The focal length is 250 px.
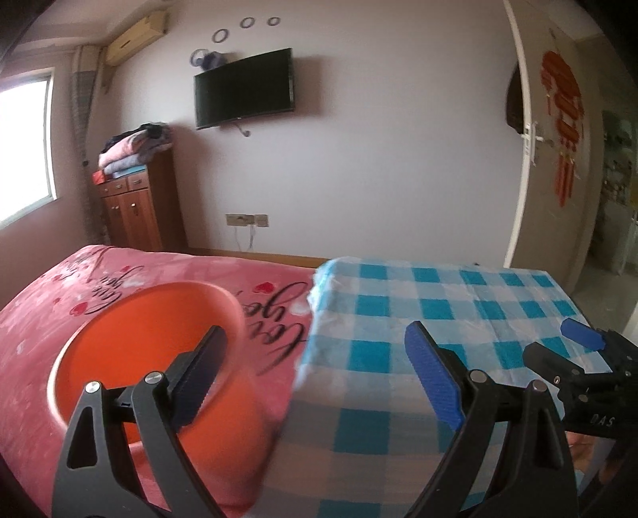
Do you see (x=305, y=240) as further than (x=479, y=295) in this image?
Yes

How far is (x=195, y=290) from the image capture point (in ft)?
0.803

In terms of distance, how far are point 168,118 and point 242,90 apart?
0.785 m

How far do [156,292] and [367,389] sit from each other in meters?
0.278

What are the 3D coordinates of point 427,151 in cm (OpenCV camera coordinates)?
(65.4, -63.4, 122.2)

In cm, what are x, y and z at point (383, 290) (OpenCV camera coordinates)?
(12.7, 5.6, 44.0)

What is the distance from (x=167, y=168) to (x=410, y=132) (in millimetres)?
1770

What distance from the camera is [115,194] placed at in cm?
156.0

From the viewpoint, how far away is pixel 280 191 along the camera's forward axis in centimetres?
156.4

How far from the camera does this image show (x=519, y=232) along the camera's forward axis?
2.926ft

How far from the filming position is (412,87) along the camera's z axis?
1.061 metres

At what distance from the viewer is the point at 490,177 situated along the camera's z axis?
1.163 m

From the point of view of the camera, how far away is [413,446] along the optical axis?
185mm

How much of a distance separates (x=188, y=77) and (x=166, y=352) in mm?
1988

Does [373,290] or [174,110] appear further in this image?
[174,110]

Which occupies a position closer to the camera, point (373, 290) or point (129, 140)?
point (373, 290)

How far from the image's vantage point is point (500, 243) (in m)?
1.327

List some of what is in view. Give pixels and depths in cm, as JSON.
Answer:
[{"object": "orange bin", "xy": [131, 358], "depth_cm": 21.6}]
